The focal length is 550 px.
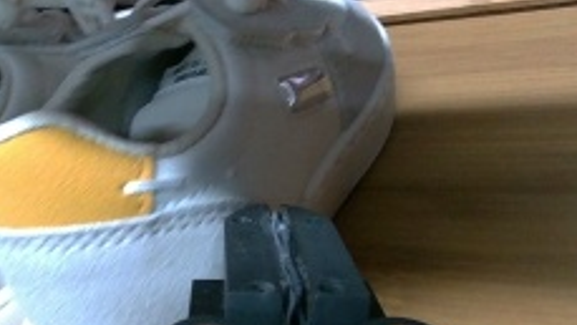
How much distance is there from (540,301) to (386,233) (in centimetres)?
3.9

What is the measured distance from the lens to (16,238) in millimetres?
95

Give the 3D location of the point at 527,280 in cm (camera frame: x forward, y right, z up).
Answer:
(12.4, 5.2, -2.6)

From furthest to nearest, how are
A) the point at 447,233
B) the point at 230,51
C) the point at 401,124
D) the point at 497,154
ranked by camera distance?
1. the point at 401,124
2. the point at 497,154
3. the point at 447,233
4. the point at 230,51

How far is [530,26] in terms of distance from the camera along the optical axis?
212 millimetres

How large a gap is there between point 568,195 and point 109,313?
11.4 cm

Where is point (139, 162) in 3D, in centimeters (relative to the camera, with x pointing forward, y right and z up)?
(9.6, -2.7, 0.0)

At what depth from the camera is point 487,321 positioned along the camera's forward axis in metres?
0.12

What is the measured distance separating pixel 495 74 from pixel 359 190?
0.222 feet

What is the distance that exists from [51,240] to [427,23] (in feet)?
0.60

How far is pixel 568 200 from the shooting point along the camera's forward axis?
141mm

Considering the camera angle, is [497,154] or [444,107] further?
[444,107]

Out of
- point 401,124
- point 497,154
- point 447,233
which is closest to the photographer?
point 447,233

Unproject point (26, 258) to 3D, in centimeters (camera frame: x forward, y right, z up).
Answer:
(9.7, -4.9, -1.8)

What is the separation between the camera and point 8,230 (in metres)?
0.10

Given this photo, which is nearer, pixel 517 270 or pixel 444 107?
pixel 517 270

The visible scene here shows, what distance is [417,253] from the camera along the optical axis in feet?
0.45

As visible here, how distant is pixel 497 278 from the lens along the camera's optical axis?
0.13 meters

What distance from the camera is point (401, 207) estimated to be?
0.15 metres

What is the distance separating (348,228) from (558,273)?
5.0 cm

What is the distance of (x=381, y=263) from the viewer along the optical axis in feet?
0.45

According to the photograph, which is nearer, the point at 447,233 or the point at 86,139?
the point at 86,139
